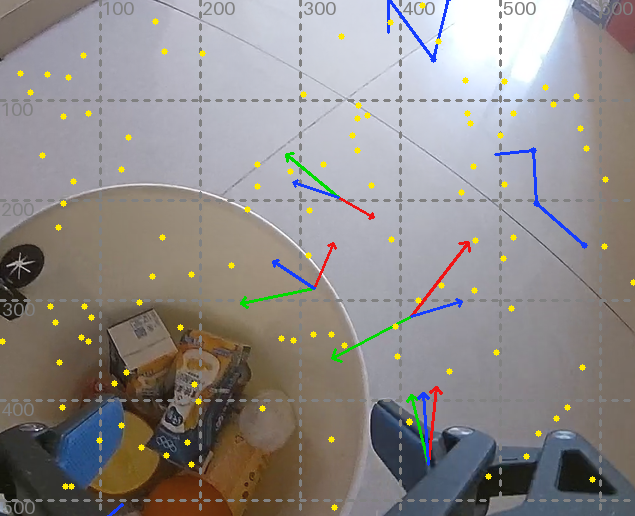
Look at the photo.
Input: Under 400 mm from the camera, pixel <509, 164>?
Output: No.
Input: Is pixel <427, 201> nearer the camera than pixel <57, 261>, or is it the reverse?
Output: Pixel <57, 261>, it seems.
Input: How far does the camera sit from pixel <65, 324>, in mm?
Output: I'd estimate 273 mm.
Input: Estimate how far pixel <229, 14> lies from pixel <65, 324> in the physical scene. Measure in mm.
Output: About 633 mm.
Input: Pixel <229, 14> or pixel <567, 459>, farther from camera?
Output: I'd go with pixel <229, 14>.
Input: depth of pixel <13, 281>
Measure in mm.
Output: I'd say 219 mm.
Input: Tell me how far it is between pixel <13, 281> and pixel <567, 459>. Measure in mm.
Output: I'd say 260 mm.
